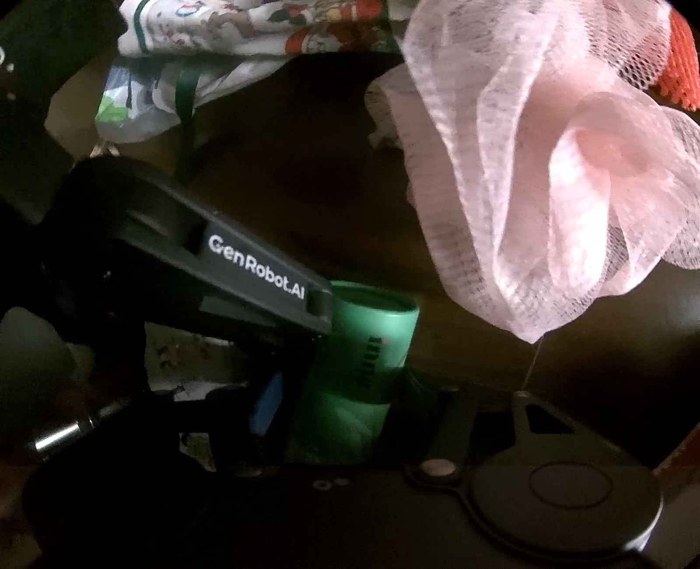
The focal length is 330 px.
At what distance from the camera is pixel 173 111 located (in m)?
0.15

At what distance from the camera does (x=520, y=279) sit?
0.09m

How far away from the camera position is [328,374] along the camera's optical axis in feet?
0.40

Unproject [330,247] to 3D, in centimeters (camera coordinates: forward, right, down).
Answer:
(17.1, -0.9, -2.6)

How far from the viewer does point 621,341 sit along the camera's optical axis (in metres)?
0.14

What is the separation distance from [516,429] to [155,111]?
8.80 inches

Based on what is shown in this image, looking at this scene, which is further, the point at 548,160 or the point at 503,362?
the point at 503,362

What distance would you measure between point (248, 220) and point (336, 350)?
0.10 meters

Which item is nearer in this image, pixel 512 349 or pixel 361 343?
pixel 361 343

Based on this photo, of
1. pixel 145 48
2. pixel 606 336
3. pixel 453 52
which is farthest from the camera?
pixel 606 336

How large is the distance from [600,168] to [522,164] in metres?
0.03

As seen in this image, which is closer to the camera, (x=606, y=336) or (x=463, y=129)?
(x=463, y=129)

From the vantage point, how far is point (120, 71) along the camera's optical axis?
0.12m

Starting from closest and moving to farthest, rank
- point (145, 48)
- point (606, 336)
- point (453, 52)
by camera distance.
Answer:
point (453, 52)
point (145, 48)
point (606, 336)

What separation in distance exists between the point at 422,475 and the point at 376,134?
145mm

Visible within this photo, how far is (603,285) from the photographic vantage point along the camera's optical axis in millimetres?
92

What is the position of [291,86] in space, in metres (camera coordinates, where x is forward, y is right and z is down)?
(0.153, -0.031, -0.115)

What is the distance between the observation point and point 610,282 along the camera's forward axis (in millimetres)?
91

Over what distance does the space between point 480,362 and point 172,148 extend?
9.10 inches

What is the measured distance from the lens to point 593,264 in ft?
0.27

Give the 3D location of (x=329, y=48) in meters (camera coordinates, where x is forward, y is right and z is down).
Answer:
(0.115, -0.008, -0.109)

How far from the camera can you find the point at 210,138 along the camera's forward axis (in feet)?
0.57

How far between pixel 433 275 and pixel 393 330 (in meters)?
0.06
